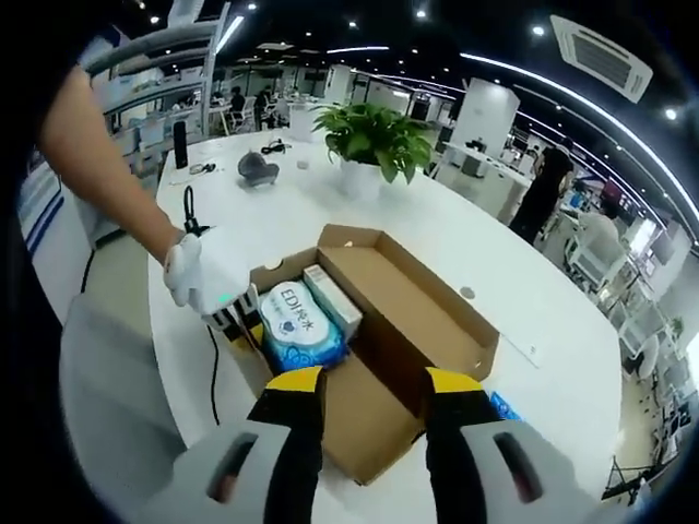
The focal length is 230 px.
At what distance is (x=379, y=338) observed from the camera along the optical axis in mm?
299

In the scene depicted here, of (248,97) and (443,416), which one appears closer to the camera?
(443,416)

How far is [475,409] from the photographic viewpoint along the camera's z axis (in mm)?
68

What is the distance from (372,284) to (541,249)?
2.92 metres

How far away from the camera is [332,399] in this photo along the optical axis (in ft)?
0.88

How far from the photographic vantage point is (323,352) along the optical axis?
0.27 m

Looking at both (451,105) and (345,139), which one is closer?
(345,139)

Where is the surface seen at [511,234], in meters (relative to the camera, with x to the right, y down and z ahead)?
(0.606, -0.137, 0.828)

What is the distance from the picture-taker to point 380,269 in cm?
39.5

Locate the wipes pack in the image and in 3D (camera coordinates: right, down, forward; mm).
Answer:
(293, 325), at (-93, 74, 273)

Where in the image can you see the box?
[421,316]

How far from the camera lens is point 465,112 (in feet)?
13.73

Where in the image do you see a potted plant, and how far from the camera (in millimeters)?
(377, 138), 551 millimeters

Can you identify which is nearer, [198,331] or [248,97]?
[198,331]

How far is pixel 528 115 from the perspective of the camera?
371.6 centimetres

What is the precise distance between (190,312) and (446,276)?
20.76 inches

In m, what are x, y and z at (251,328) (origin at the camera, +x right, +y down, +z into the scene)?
(-0.152, 0.080, 0.267)

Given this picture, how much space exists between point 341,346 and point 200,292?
0.19 metres

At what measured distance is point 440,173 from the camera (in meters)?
3.72

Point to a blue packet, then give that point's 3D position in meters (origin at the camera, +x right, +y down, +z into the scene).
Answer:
[505,404], at (0.192, 0.192, 0.236)

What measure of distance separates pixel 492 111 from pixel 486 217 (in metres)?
5.06
